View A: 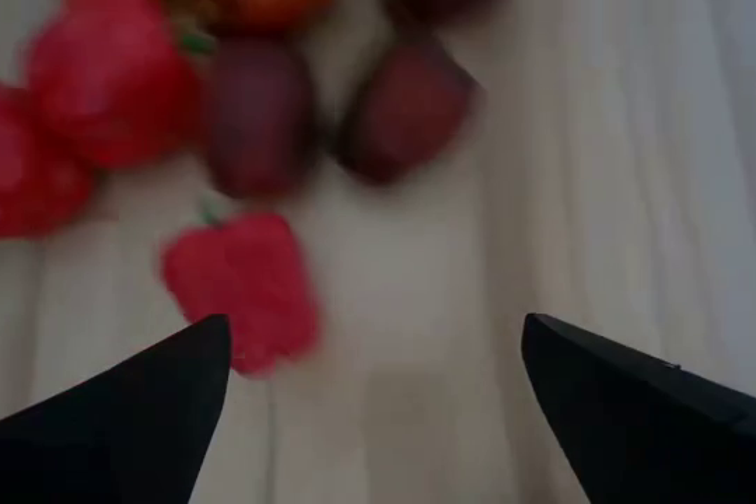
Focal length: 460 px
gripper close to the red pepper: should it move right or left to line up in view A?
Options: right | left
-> left
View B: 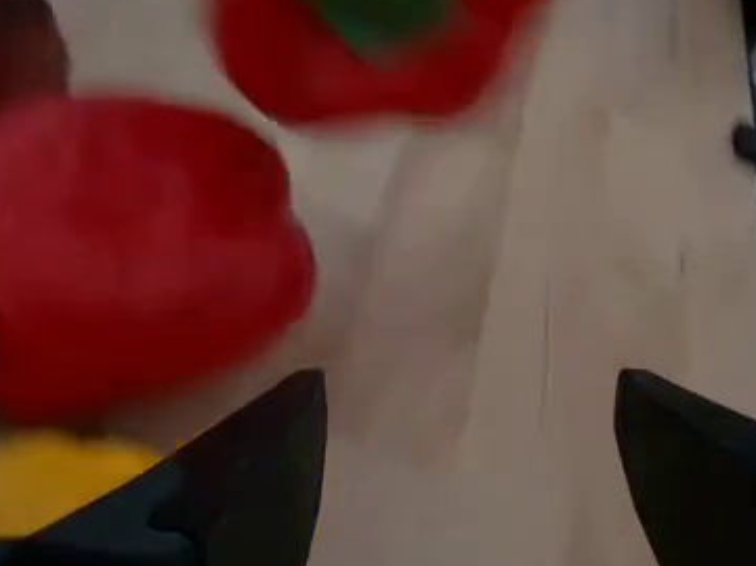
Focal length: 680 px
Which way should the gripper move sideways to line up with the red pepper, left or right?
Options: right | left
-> left
